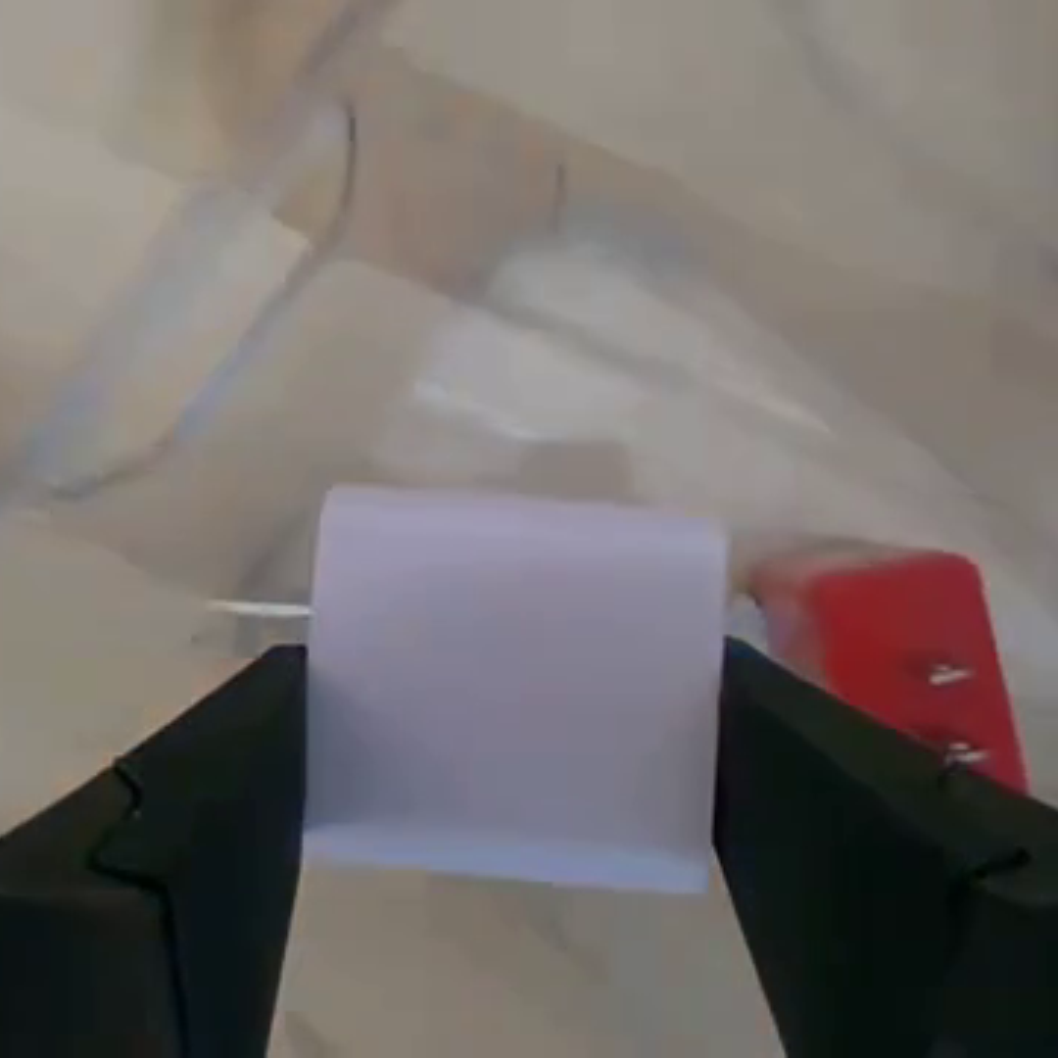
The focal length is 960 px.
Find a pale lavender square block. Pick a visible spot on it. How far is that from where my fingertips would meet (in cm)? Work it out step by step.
Where the fingertips would meet: pixel (514, 686), depth ≈ 10.9 cm
Pale lavender square block: pixel (512, 683), depth ≈ 9.8 cm
Forward = object depth − fingertip depth = 9.8 − 10.9 = -1.1 cm
Right of the fingertips ≈ -0.1 cm
Down from the fingertips ≈ -0.2 cm
Straight-line distance = √(forward² + right² + down²) = √((-1.1)² + (-0.1)² + (-0.2)²) = 1.1 cm
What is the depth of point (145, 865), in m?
0.06
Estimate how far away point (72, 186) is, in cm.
24.4
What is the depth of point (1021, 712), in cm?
21.5
